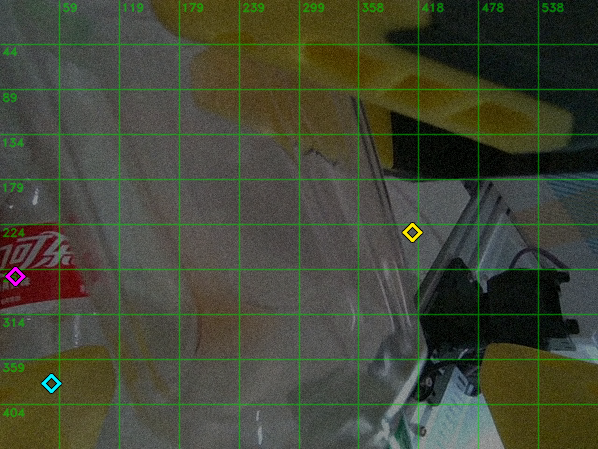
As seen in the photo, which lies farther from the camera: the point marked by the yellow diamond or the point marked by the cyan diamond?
The point marked by the yellow diamond.

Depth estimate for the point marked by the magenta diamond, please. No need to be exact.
201 mm.

